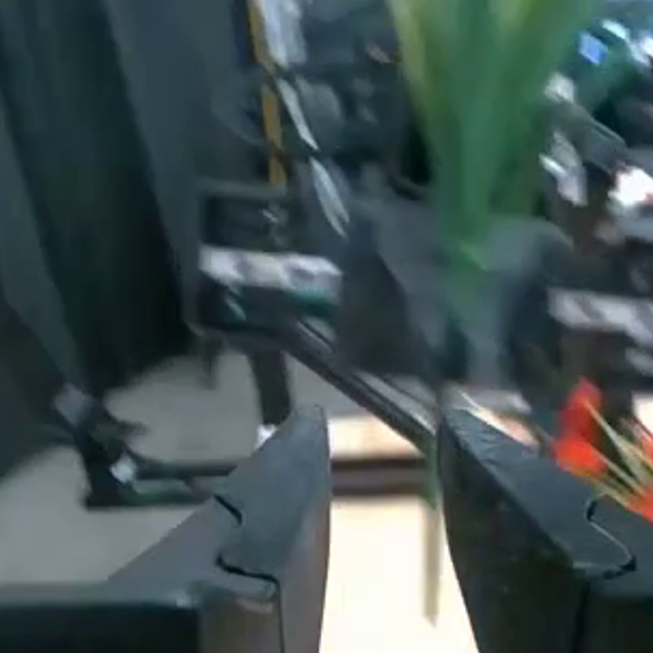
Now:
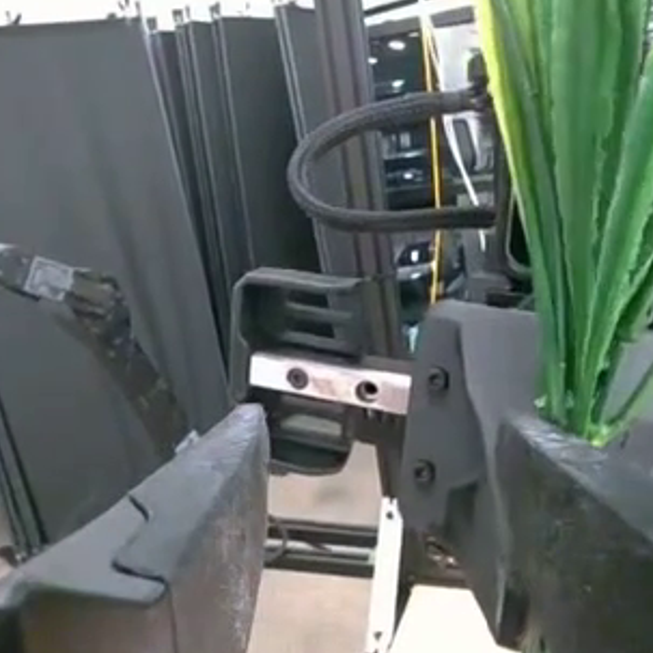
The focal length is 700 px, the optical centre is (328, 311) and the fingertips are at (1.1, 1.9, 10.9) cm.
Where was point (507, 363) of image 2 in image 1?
[413, 244]
